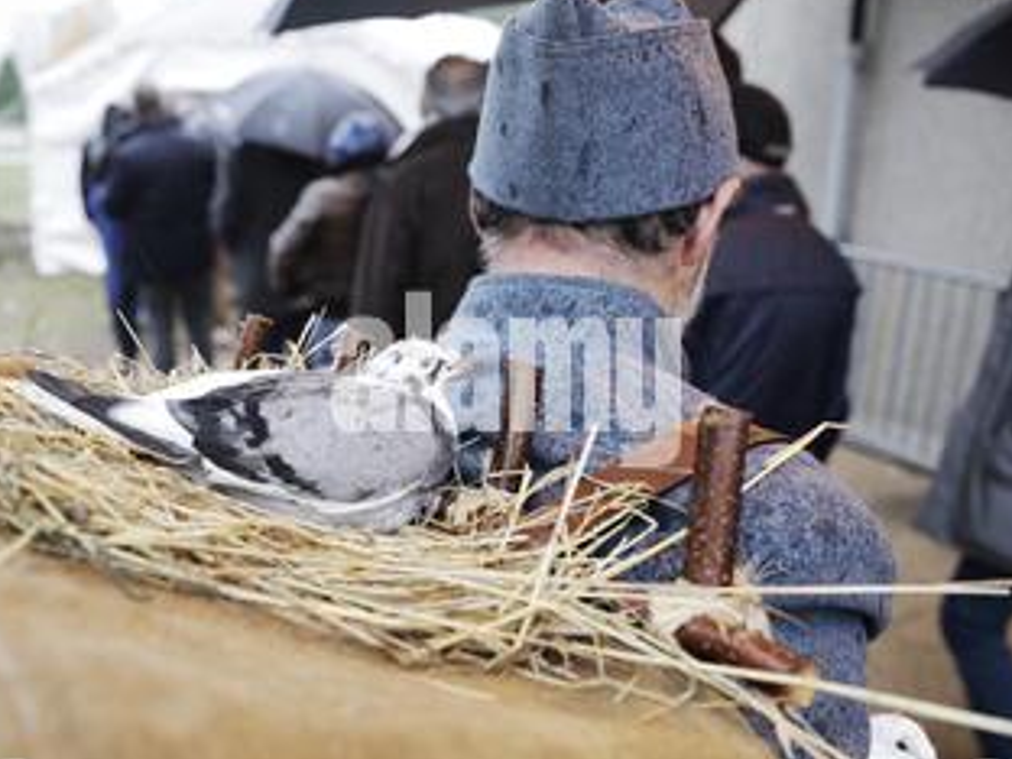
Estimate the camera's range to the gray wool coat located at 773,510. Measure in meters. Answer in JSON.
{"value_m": 1.529}

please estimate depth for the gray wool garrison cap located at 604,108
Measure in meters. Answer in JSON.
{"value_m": 1.600}

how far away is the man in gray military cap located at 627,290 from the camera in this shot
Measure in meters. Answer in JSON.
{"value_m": 1.620}

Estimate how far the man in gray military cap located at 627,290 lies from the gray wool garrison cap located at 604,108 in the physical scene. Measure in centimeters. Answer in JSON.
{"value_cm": 15.9}

